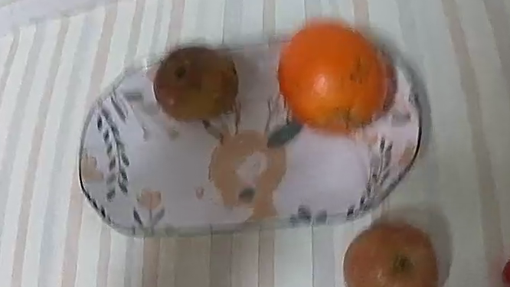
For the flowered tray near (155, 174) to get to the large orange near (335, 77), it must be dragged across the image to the right.
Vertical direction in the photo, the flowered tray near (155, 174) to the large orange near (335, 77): up.
